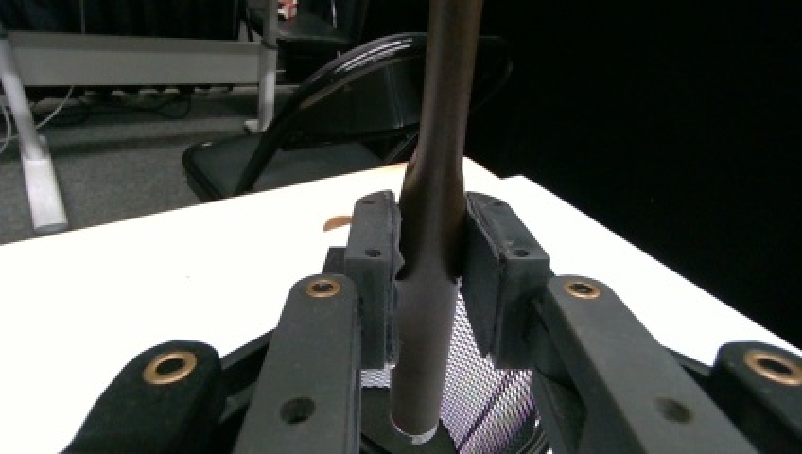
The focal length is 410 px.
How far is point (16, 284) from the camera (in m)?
0.252
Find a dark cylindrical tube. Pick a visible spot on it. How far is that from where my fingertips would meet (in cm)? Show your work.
Where the fingertips would meet: pixel (437, 234), depth ≈ 11.2 cm
Dark cylindrical tube: pixel (432, 192), depth ≈ 9.3 cm
Forward = object depth − fingertip depth = 9.3 − 11.2 = -1.9 cm
Right of the fingertips ≈ -0.3 cm
Down from the fingertips ≈ -1.0 cm
Straight-line distance = √(forward² + right² + down²) = √((-1.9)² + (-0.3)² + (-1.0)²) = 2.2 cm
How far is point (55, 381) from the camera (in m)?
0.194
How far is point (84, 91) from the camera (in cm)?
159.3
